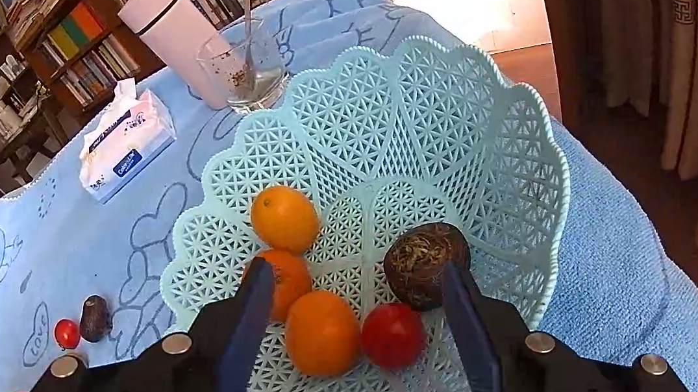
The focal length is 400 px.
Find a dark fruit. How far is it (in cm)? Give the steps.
Location: (415, 261)
Edges: (398, 298), (453, 226)
Apparent size = √((453 - 398)² + (298 - 226)²) = 91 px
True size ≈ 4.0 cm
Depth = focal length × true size / apparent size = 400 × 4.0 / 91 = 17.6 cm
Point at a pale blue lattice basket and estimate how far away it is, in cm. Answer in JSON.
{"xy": [418, 135], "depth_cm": 22.3}
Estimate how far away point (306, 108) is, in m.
0.253
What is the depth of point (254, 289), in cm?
9.9
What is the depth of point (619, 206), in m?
0.144
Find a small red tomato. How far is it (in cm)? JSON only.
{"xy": [393, 329], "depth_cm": 15.4}
